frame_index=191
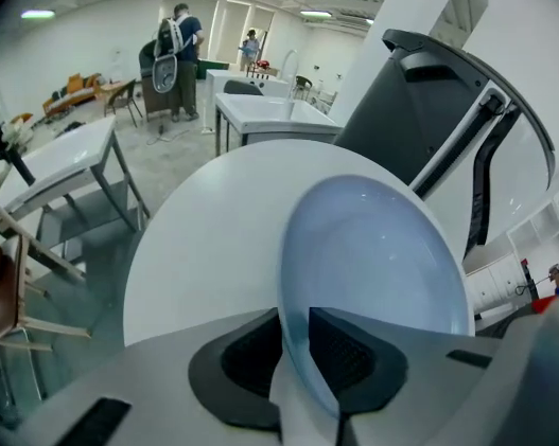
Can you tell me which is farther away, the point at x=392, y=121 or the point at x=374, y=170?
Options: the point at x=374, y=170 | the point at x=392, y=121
the point at x=392, y=121
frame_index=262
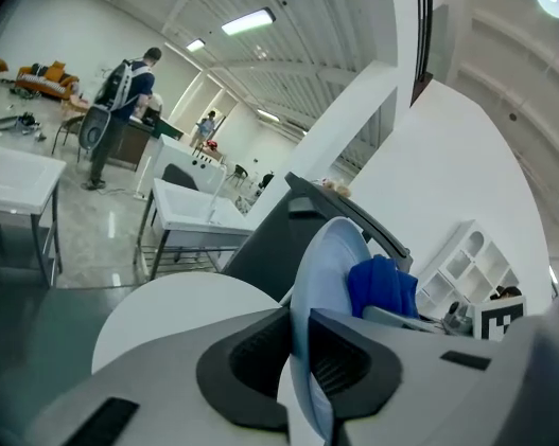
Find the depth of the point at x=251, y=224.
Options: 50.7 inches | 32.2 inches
50.7 inches
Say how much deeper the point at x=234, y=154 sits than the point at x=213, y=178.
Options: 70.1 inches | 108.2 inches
70.1 inches
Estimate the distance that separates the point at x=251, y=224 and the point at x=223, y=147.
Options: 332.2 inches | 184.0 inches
184.0 inches
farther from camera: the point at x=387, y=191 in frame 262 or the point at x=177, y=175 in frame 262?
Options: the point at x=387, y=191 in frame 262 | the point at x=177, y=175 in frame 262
the point at x=387, y=191 in frame 262
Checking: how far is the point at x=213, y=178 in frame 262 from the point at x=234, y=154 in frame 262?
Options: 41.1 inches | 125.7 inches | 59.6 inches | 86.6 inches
86.6 inches
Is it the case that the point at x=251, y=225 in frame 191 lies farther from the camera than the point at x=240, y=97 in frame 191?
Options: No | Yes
No
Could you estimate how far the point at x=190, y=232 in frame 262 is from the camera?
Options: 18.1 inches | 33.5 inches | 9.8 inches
33.5 inches
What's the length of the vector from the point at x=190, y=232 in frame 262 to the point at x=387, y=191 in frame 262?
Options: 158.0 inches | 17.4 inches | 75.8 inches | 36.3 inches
75.8 inches
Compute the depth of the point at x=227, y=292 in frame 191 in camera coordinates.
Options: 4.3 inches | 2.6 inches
4.3 inches
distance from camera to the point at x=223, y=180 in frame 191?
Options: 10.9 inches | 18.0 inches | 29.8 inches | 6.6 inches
6.6 inches
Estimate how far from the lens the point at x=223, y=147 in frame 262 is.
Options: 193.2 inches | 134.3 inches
193.2 inches
